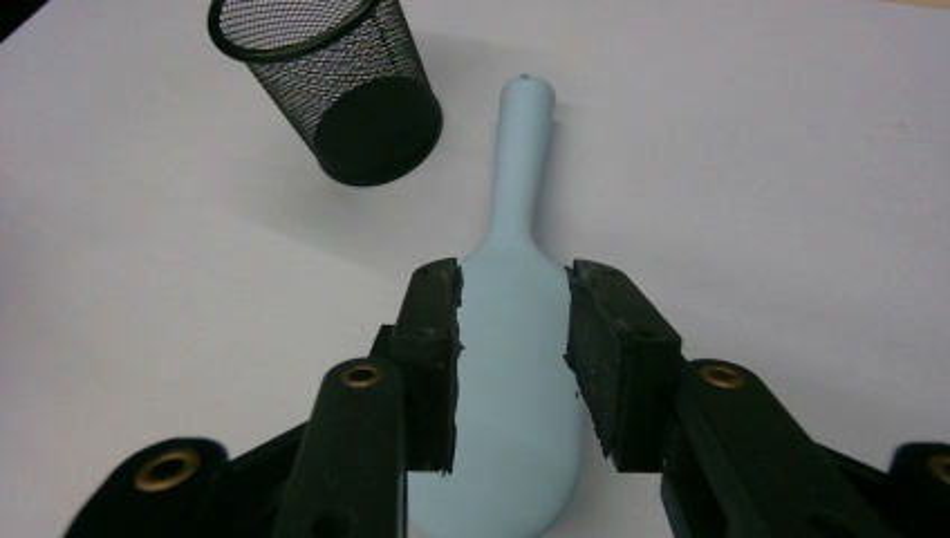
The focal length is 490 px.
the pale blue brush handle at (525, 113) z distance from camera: 10 inches
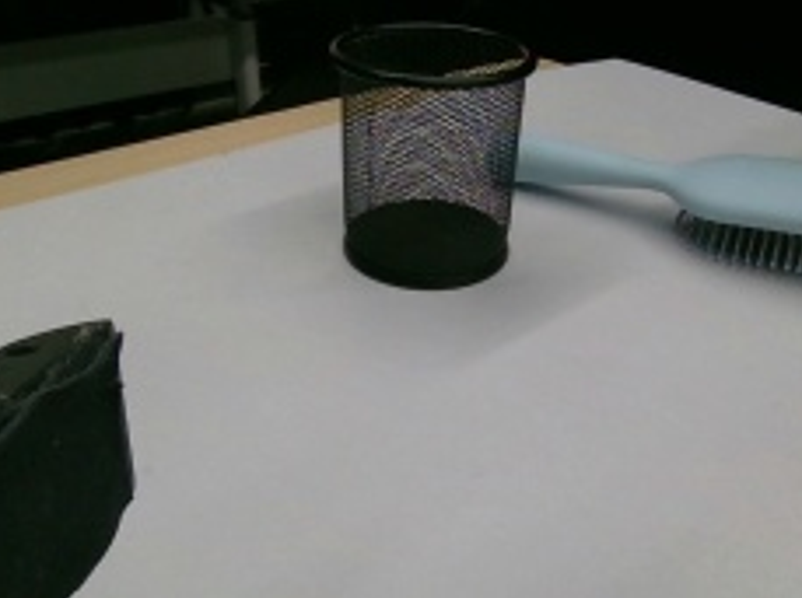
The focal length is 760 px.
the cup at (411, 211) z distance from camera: 13 inches
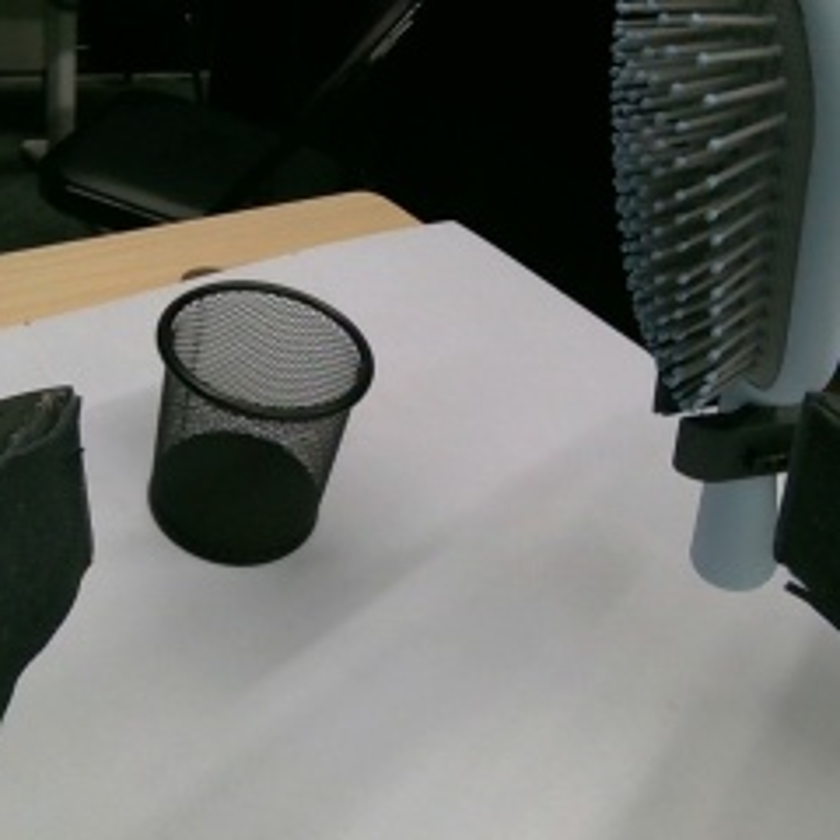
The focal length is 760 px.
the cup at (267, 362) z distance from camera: 15 inches
